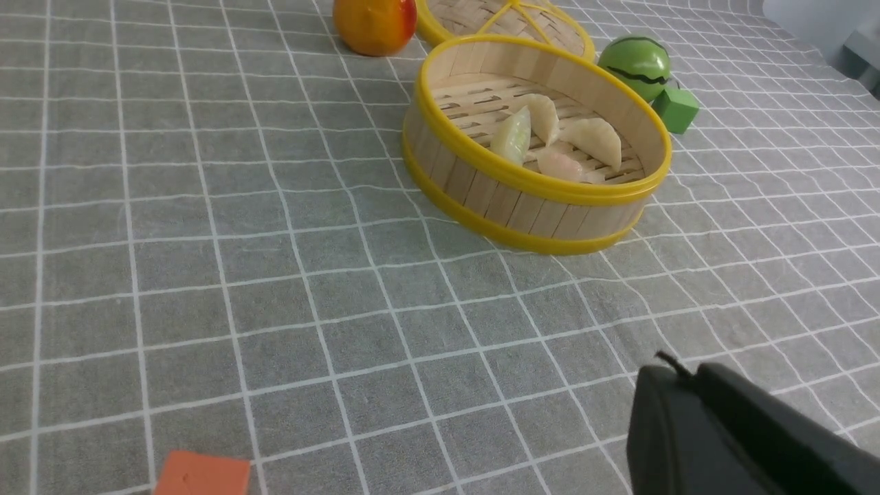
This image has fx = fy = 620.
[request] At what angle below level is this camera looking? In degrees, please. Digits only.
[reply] 41
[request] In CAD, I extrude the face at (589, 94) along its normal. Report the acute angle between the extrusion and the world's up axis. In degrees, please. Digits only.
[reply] 74
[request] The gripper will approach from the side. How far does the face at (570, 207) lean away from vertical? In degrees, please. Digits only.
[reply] 1
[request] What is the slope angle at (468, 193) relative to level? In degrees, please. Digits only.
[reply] 84
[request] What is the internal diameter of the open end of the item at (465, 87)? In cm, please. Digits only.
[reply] 20.8
